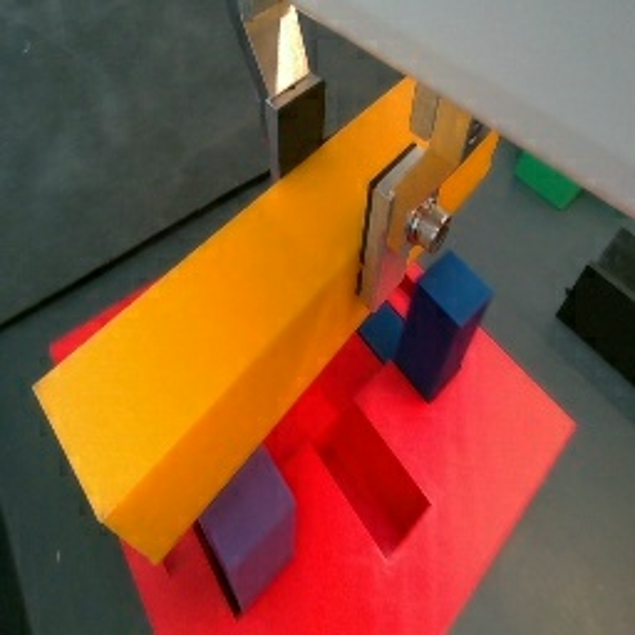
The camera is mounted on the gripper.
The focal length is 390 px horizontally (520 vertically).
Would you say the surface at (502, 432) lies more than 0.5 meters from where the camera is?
no

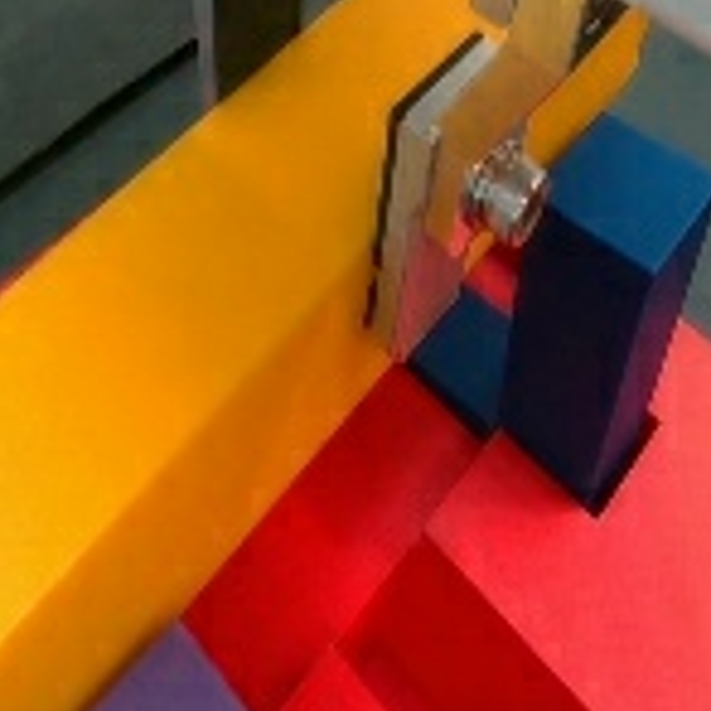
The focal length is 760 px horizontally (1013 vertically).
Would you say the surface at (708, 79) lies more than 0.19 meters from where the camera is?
yes

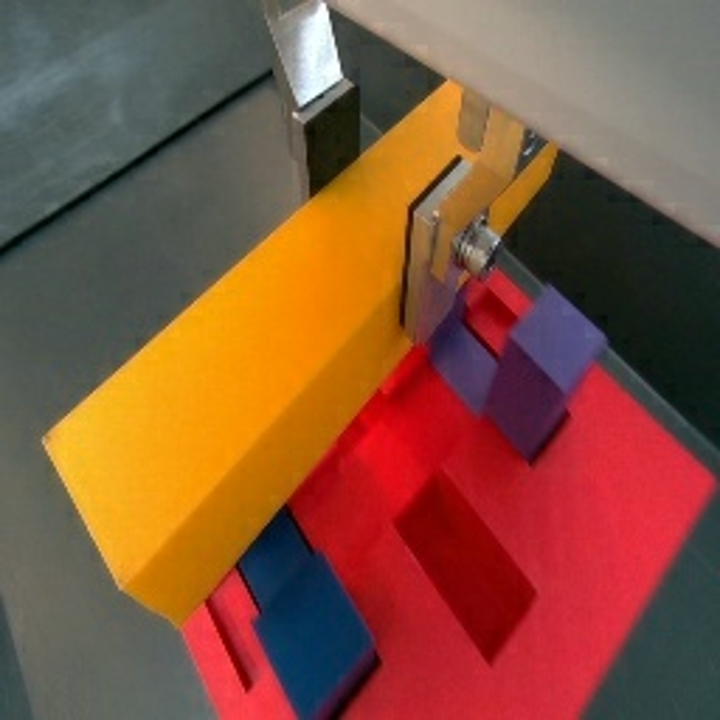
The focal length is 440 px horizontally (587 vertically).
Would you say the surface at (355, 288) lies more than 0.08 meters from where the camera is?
yes

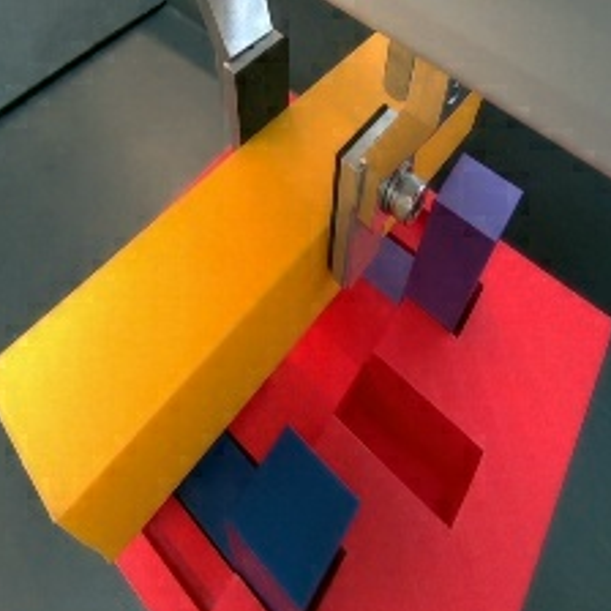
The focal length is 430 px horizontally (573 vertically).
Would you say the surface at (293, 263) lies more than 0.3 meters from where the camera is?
no

